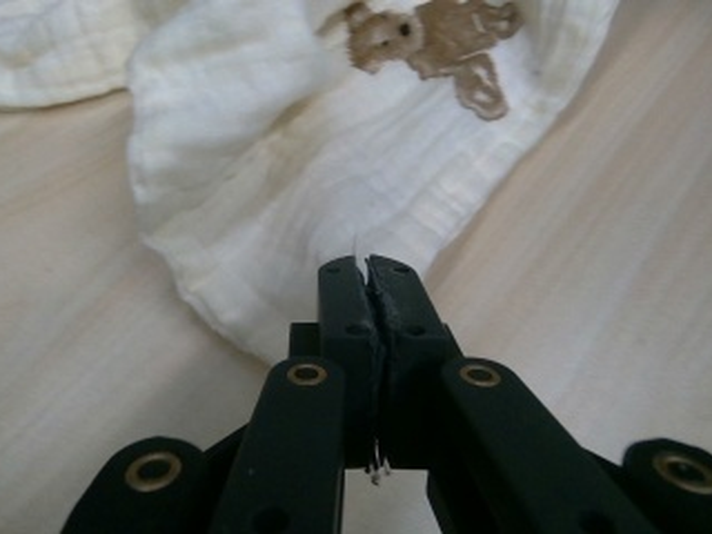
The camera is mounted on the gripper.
In this image, the depth of the spot at pixel (x=515, y=234) is roughly 16.4 cm.
From the viewpoint of this photo, the spot at pixel (x=406, y=112) is 16.9 cm away.
The spot at pixel (x=490, y=337) lies at roughly 14.8 cm from the camera.
